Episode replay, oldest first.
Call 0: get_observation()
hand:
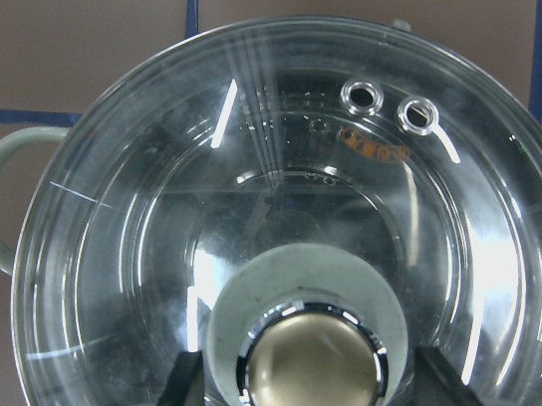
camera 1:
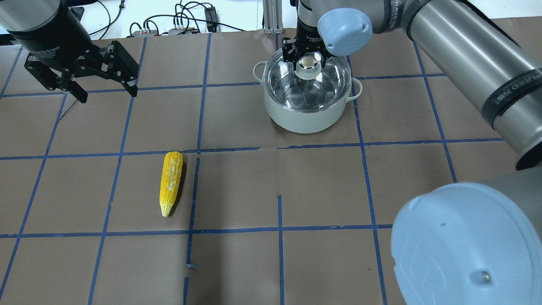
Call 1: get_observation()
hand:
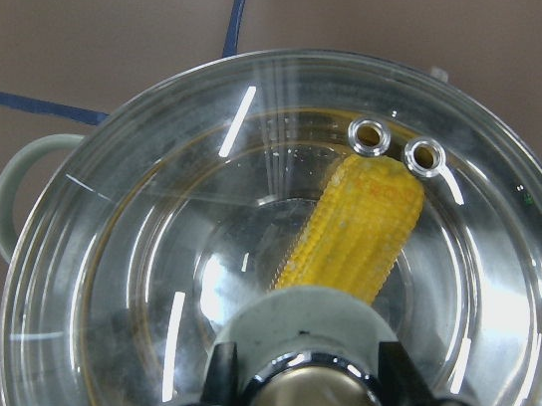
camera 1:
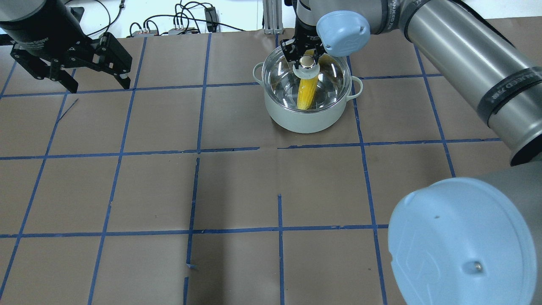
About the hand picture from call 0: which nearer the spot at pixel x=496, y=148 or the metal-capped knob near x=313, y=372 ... metal-capped knob near x=313, y=372
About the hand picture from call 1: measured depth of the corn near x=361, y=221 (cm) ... 22.6
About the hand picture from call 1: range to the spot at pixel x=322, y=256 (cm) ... 23.0
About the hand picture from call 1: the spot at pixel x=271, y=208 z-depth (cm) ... 29.4
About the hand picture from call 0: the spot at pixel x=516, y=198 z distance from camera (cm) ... 19.4
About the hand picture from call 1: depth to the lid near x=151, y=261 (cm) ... 26.3
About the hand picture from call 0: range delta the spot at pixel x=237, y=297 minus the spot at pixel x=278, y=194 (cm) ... -12.5
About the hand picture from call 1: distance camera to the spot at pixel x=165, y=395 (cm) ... 25.5
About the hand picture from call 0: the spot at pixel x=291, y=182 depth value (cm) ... 27.5
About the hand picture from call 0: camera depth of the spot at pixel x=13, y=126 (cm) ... 32.9
